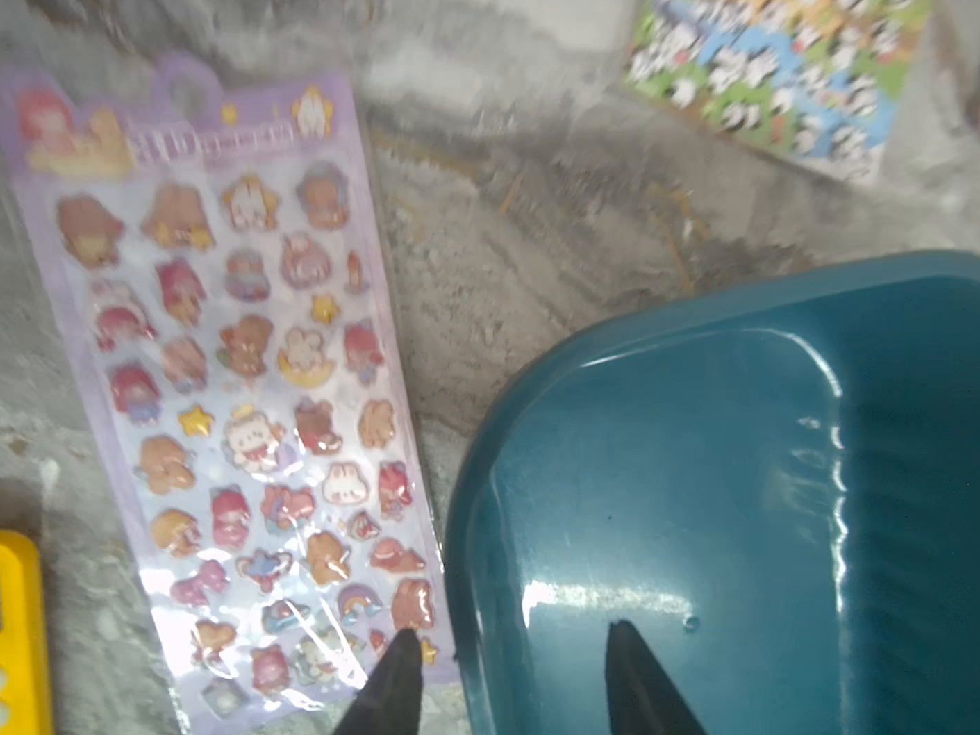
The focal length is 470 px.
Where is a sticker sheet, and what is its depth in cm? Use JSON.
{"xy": [199, 221], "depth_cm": 14.0}
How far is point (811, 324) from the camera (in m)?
0.163
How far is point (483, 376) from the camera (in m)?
0.159
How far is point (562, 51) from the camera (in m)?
0.147
